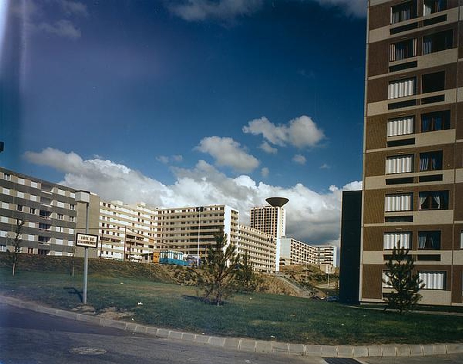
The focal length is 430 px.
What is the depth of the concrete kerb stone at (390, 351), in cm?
1085.2
